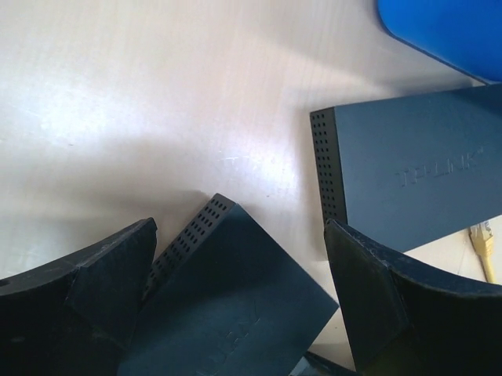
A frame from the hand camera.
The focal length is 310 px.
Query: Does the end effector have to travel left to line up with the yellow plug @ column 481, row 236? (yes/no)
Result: No
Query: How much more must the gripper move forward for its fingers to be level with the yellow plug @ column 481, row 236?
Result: 53 millimetres
